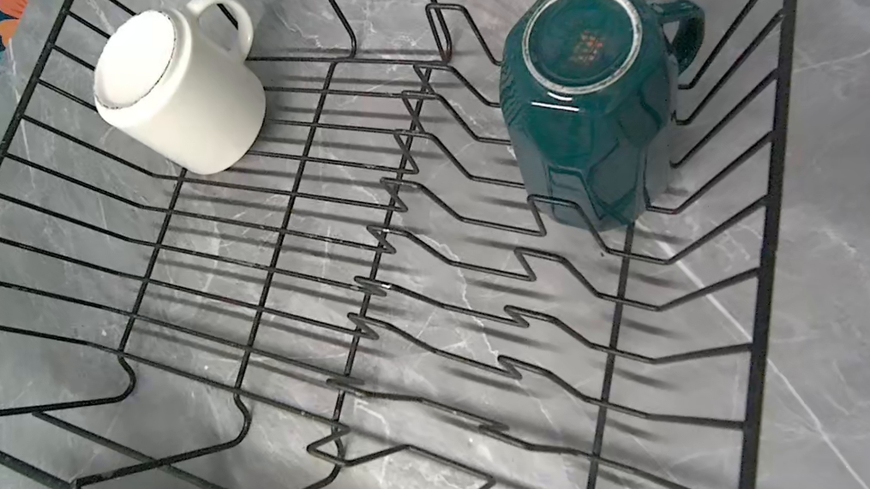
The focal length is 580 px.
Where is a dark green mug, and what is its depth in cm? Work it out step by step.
Location: (591, 77)
Edge pixels: (500, 81), (670, 122)
Apparent size = sqrt((670 - 500)^2 + (122 - 81)^2) = 175 px
Actual size ≈ 7.2 cm
Distance = focal length * actual size / apparent size = 580 * 7.2 / 175 = 23.9 cm
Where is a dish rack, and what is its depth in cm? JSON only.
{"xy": [425, 402], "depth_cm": 33.6}
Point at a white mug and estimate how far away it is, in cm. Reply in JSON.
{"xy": [173, 88], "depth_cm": 35.7}
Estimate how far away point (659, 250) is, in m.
0.327
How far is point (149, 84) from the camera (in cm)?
36.4
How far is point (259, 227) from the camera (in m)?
0.421
